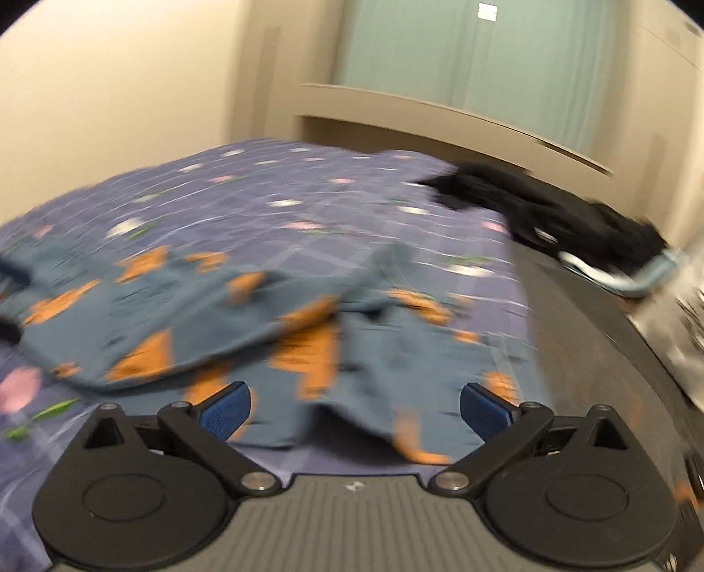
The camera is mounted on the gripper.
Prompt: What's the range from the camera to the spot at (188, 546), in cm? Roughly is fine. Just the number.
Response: 3

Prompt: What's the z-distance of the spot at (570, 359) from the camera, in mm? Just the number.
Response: 364

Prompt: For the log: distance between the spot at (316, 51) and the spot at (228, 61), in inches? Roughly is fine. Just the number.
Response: 23

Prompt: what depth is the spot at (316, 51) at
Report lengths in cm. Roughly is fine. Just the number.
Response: 167

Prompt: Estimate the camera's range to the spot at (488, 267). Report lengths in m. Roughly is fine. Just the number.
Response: 0.45

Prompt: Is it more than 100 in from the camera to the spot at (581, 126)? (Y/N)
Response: N

